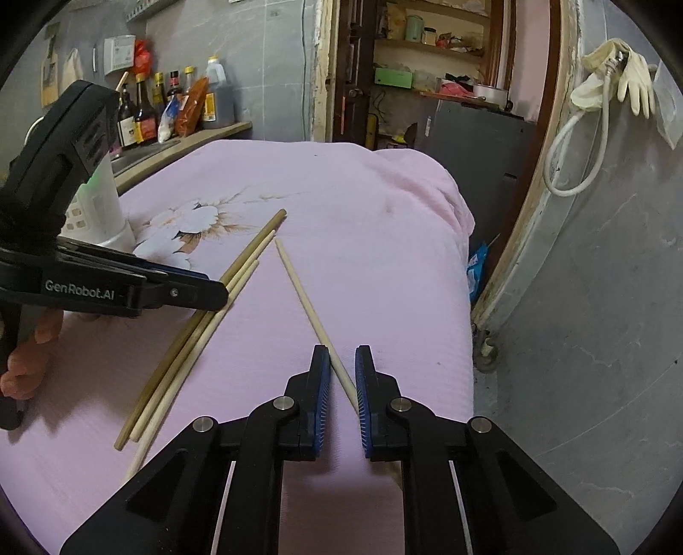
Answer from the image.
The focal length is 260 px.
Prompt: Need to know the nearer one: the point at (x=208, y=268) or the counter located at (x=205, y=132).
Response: point at (x=208, y=268)

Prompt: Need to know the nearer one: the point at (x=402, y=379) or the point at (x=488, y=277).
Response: point at (x=402, y=379)

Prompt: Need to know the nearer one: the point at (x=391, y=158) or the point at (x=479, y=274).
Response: point at (x=391, y=158)

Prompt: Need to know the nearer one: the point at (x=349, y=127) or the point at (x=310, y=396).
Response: point at (x=310, y=396)

